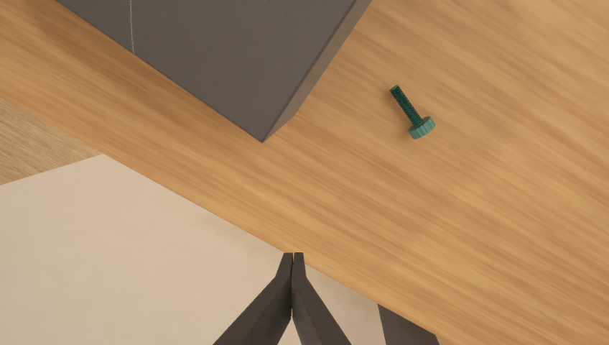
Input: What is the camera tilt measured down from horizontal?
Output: 73°
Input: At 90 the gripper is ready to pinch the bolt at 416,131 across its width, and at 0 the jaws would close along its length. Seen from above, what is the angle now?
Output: 53°
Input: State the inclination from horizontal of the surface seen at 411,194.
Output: 0°
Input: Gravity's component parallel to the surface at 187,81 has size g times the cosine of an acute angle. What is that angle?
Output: 90°
